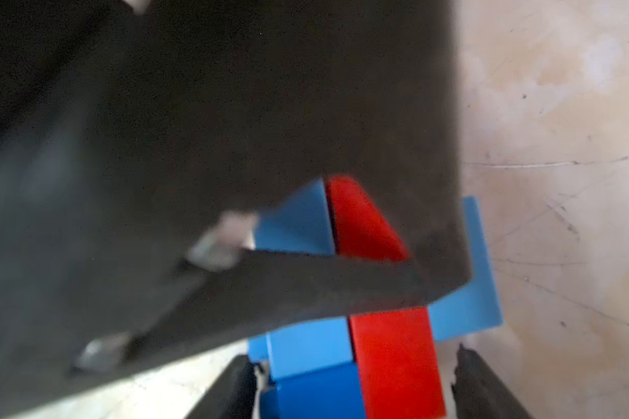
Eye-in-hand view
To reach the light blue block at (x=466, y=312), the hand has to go right.
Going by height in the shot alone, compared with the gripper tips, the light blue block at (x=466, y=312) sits higher.
